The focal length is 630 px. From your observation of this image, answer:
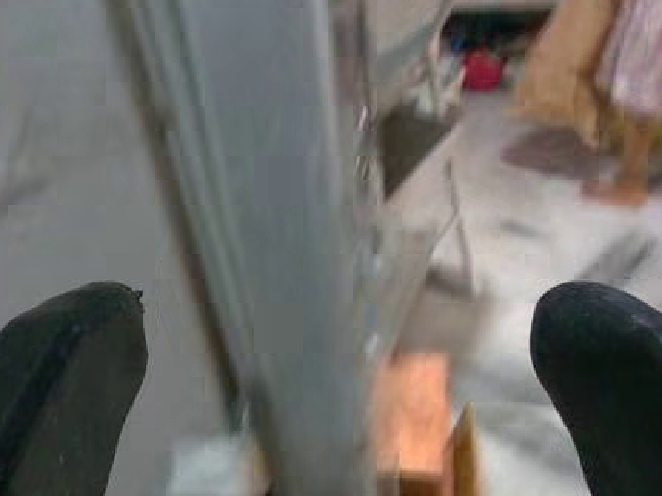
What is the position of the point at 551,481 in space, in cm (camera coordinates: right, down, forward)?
(32.9, 34.9, 93.1)

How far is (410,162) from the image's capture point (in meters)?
0.961

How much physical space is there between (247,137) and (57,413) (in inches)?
3.62

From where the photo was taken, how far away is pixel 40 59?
13.5cm

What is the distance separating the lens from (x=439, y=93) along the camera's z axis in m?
1.109

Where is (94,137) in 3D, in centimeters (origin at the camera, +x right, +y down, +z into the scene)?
(-5.5, -2.6, 14.5)

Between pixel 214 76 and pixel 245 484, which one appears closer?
pixel 214 76

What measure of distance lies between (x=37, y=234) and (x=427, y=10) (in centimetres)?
83.9

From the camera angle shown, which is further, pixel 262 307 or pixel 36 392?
pixel 262 307

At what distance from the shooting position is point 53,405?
0.216 ft

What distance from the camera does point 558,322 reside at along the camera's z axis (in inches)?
3.88

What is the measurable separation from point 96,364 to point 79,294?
1.3 cm

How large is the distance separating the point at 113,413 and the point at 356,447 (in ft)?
0.463

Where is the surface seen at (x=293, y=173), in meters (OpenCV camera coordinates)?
(-0.009, -0.018, 0.154)

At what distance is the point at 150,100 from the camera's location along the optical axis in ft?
0.461

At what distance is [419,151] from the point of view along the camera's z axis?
988 millimetres

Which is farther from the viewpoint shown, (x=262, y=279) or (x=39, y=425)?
(x=262, y=279)

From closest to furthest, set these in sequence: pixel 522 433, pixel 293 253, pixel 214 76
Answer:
pixel 214 76 → pixel 293 253 → pixel 522 433

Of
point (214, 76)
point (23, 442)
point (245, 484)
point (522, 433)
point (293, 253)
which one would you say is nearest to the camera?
point (23, 442)

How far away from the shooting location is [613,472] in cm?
8.2

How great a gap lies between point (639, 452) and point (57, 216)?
0.134 m

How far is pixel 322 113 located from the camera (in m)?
0.145

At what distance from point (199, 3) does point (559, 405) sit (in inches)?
4.01
